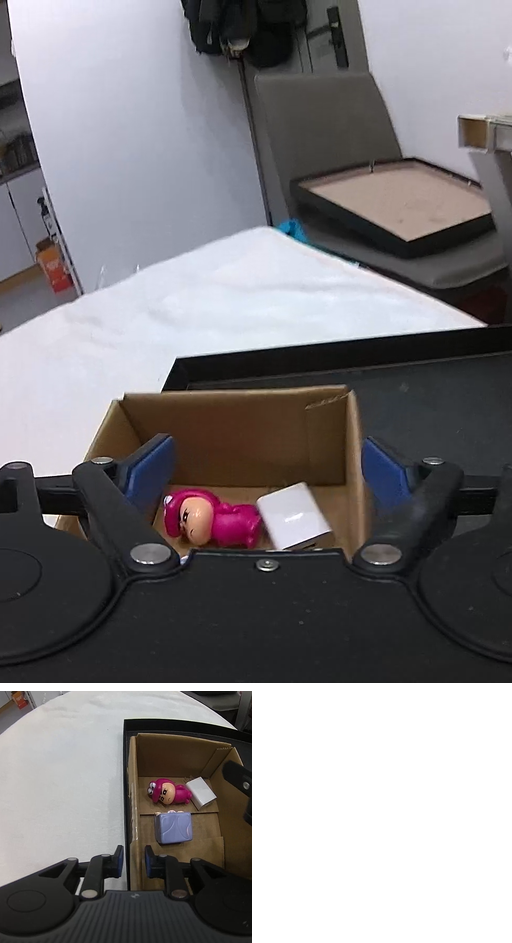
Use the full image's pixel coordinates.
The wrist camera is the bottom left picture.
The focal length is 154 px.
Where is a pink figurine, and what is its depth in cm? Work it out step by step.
Location: (168, 794)
Endpoints: (167, 804), (171, 781)
Size in pixels = √((171 - 167)² + (804 - 781)²) = 23 px
Actual size ≈ 3.4 cm
Depth = focal length × actual size / size in pixels = 154 × 3.4 / 23 = 22.8 cm
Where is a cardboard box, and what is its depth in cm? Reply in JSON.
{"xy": [237, 807], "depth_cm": 17.9}
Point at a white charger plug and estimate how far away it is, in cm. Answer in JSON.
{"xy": [201, 795], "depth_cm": 21.9}
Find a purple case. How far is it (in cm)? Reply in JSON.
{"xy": [173, 828], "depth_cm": 18.4}
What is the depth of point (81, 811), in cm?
24.5
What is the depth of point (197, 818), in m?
0.232
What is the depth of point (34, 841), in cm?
22.5
